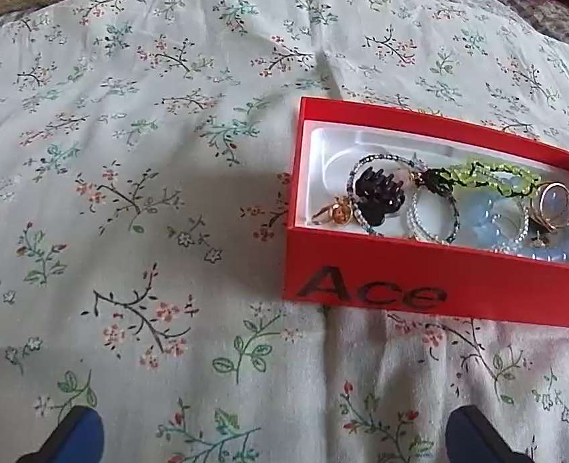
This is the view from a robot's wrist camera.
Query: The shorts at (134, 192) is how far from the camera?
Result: Not in frame
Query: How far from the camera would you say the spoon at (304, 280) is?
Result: Not in this picture
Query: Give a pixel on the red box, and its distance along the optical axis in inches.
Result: (443, 291), 7.1 inches
